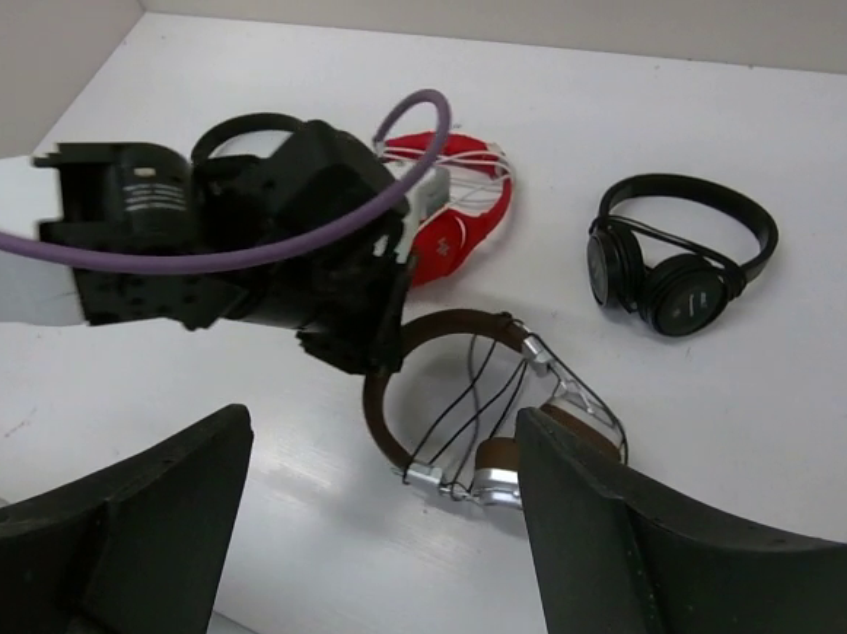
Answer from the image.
Could you tell me the width of the headphones at (678, 295)?
13.2 cm.

